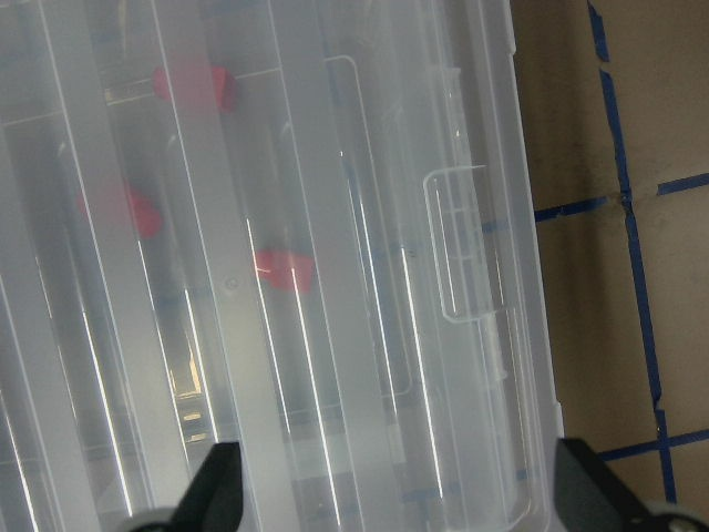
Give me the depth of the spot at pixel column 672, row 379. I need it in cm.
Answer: 48.0
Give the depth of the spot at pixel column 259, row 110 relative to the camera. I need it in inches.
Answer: 12.1
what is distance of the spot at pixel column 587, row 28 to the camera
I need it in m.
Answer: 0.442
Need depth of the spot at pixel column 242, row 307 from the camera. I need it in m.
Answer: 0.317
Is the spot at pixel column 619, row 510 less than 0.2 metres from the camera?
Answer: yes
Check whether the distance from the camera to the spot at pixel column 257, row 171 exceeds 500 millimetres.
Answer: no
